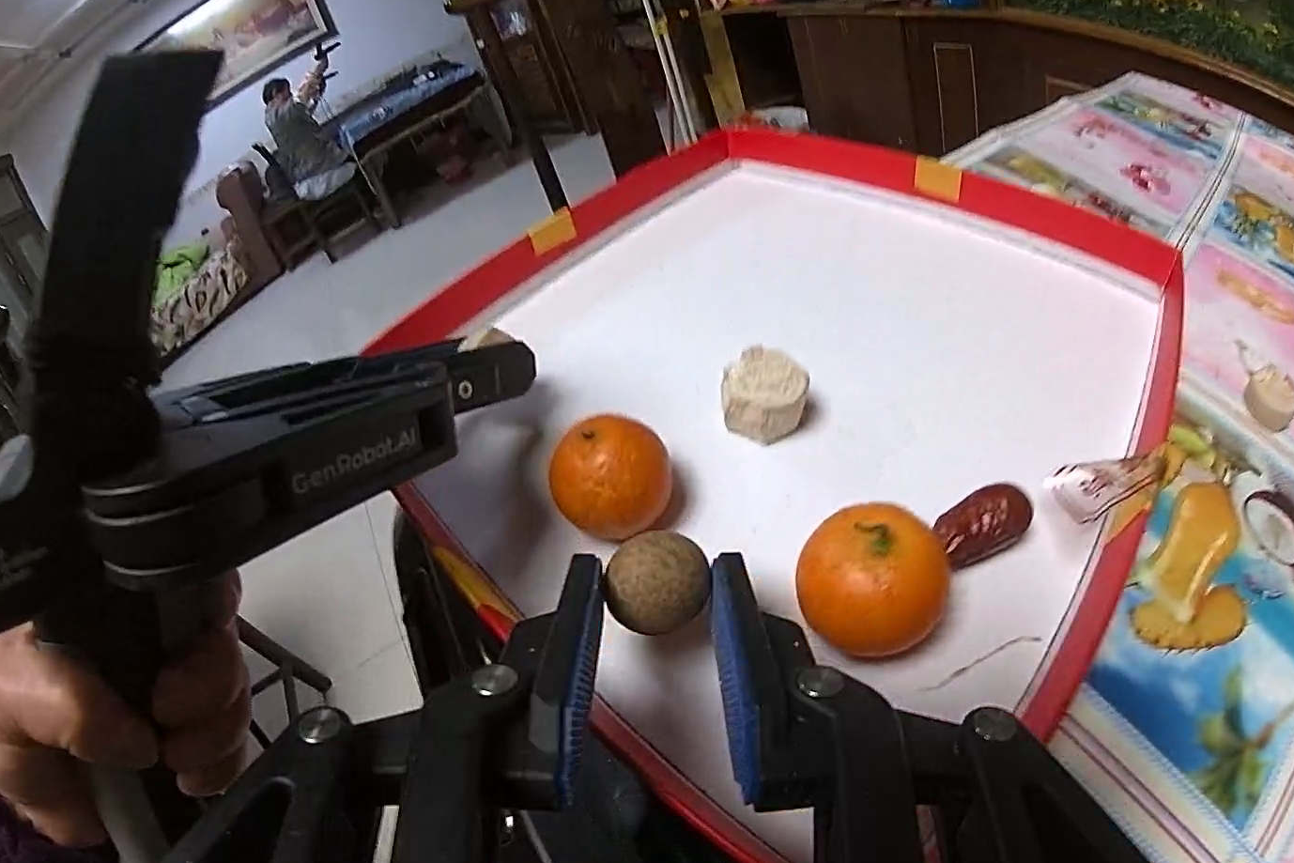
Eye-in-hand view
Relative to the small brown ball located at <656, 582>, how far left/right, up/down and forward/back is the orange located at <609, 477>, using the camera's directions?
left: 11 millimeters / up: 19 millimeters / forward: 30 millimeters
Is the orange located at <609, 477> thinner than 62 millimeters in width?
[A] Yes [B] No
[A]
